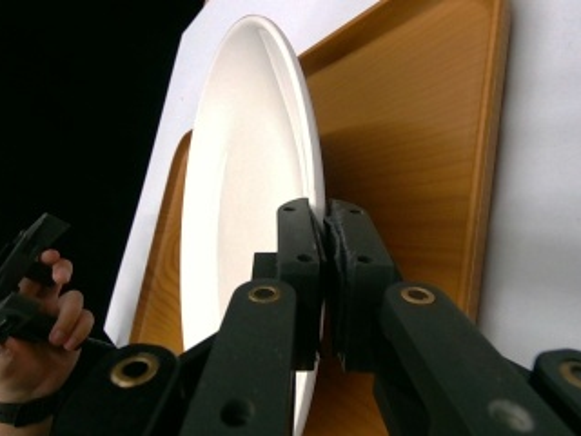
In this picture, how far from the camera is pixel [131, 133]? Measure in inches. 48.9 inches
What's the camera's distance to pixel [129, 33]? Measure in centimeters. 117.8 centimeters
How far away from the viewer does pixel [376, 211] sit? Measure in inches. 6.6 inches
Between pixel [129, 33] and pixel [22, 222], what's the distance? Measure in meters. 0.651 meters
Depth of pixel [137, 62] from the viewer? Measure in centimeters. 120.4 centimeters
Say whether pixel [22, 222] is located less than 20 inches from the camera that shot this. Nope
